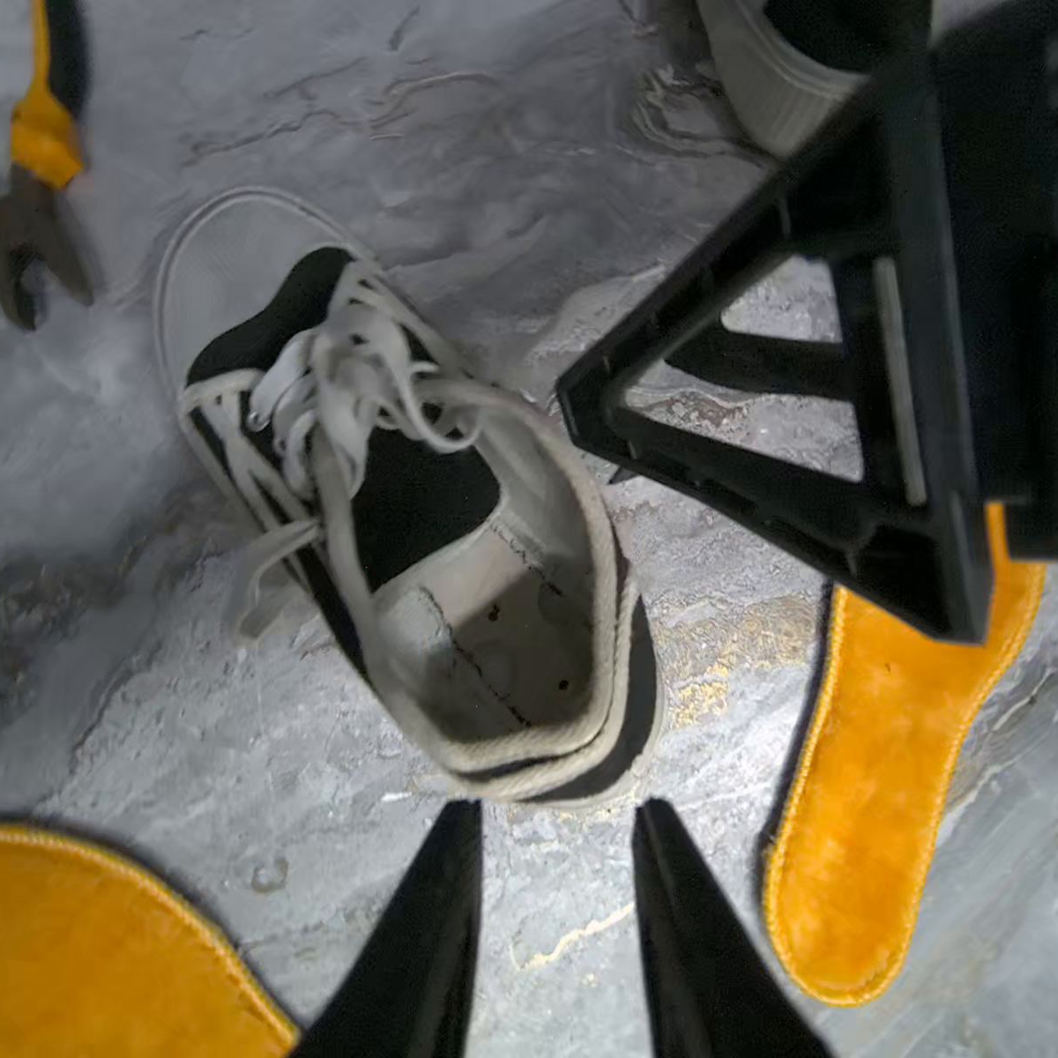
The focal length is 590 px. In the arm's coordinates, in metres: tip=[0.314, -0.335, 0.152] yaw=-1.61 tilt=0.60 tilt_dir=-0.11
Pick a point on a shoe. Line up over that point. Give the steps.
Shoe: pixel (412, 487)
Spot straight below the gripper: (549, 731)
Error right in the picture ≈ -0.046 m
Error up in the picture ≈ 0.068 m
Picture right, in the arm's axes = (cos(yaw), sin(yaw)) = (cos(-1.61), sin(-1.61)) = (-0.039, -0.999)
Picture up, in the arm's axes = (-sin(yaw), cos(yaw)) = (0.999, -0.039)
Move = error right × picture right + error up × picture up = -0.046 × (-0.039, -0.999) + 0.068 × (0.999, -0.039) = (0.070, 0.043) m
Goal = tip + move = (0.314, -0.335) + (0.070, 0.043) = (0.384, -0.292) m
Length of the move = √(0.070² + 0.043²) = 0.082 m
Lined up to begin with (within 0.02 m)? 0.082 ≥ 0.02, so no
